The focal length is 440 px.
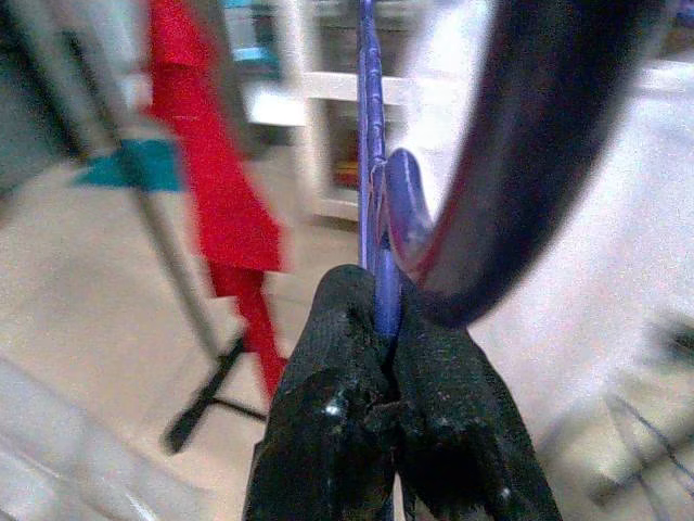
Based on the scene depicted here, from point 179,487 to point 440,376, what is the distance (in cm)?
90.1

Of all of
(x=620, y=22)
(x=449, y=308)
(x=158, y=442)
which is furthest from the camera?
(x=158, y=442)

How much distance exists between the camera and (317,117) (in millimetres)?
1064

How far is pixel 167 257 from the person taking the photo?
67.7 cm

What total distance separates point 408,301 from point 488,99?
3.5 centimetres

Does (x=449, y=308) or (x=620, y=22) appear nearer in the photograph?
(x=620, y=22)

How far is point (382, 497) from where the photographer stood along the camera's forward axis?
0.201 ft

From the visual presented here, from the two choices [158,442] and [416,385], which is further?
[158,442]

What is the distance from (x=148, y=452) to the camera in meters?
0.846

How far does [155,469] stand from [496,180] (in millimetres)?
946

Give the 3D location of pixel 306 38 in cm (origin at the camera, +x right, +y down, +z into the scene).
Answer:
(-8.6, -46.9, 94.2)

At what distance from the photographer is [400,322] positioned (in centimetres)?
7.5

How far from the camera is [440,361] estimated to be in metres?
0.064

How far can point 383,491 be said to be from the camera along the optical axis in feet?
0.201

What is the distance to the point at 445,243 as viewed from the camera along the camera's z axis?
72 mm

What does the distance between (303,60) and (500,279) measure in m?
1.009

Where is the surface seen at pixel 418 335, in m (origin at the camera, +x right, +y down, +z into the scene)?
(0.011, 0.013, 0.069)

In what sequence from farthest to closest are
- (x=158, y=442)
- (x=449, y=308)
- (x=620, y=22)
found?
(x=158, y=442) → (x=449, y=308) → (x=620, y=22)

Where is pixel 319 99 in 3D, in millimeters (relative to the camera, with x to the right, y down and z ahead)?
(-63, -369, 1034)

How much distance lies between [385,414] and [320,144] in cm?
109.8

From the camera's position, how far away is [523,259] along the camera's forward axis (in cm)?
6.8

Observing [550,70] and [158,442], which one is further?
[158,442]

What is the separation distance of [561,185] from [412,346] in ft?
0.105
